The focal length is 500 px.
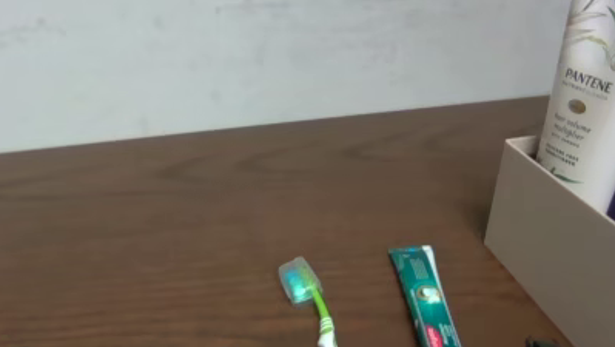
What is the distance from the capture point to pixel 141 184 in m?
0.51

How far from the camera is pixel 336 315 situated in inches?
13.58

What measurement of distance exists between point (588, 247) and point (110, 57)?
50.1 cm

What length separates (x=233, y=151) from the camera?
57.1 centimetres

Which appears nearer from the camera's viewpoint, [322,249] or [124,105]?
[322,249]

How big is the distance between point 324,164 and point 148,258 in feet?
0.71

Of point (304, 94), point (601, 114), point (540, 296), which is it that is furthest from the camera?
point (304, 94)

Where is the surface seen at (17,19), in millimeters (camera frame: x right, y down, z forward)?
(-315, -168, 524)

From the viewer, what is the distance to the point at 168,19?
557 millimetres

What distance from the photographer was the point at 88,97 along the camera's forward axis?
578 millimetres

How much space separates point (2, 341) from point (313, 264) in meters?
0.23

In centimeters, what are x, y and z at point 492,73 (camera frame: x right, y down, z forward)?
(23.7, -12.8, 67.0)

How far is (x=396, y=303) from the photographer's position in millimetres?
354

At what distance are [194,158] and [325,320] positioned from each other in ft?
0.96

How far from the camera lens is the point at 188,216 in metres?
0.46

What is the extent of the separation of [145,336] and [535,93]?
1.954ft

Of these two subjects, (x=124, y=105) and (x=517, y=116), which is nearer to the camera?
(x=124, y=105)

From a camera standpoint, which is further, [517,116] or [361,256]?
[517,116]

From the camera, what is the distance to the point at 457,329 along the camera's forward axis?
33.4 centimetres

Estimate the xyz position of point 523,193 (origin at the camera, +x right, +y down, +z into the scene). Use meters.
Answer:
(0.147, 0.014, 0.353)

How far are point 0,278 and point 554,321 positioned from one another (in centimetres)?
40.9

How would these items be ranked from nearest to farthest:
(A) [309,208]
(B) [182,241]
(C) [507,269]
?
1. (C) [507,269]
2. (B) [182,241]
3. (A) [309,208]

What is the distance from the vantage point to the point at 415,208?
461 millimetres
